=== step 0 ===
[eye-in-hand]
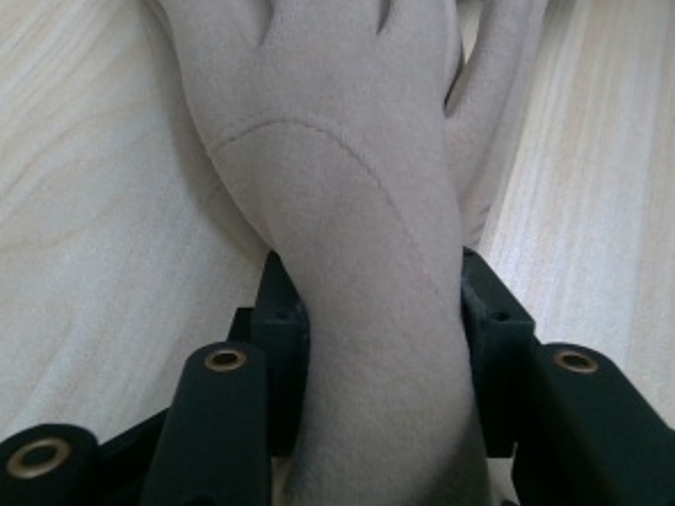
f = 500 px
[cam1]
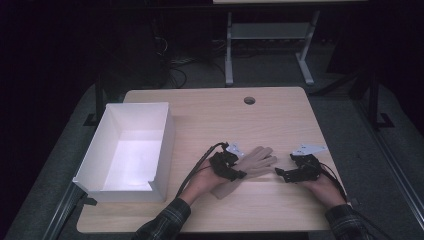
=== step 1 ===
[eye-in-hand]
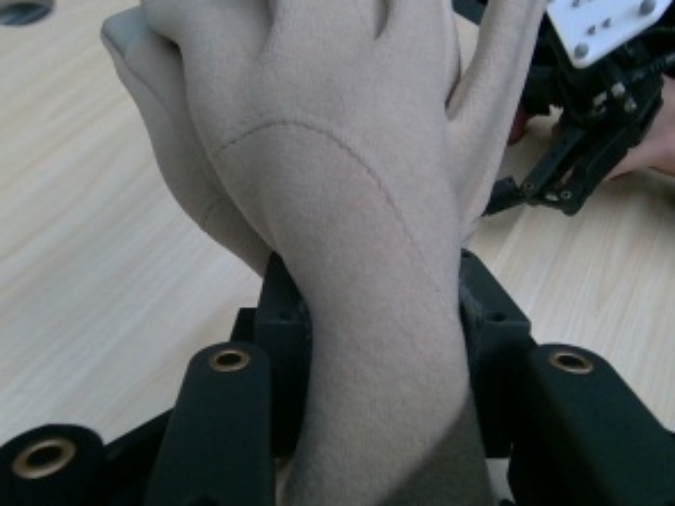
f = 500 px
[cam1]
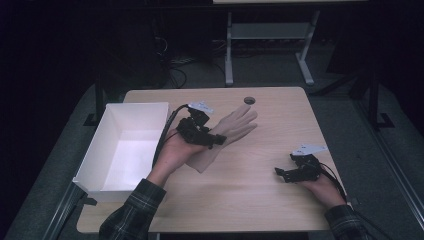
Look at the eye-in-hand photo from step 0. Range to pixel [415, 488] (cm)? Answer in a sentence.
The depth is 7.0 cm.
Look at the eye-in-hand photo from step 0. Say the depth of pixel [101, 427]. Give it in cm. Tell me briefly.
Close to 10.1 cm.
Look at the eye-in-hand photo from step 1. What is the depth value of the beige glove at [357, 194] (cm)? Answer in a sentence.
I'd say 8.4 cm.
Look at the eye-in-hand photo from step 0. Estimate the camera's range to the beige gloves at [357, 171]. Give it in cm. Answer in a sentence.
Its depth is about 8.6 cm.
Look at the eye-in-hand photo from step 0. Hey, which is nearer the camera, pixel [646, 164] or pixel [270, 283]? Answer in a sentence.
That would be pixel [270, 283].
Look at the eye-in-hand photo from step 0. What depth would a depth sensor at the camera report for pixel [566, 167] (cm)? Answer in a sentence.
Its depth is about 14.4 cm.
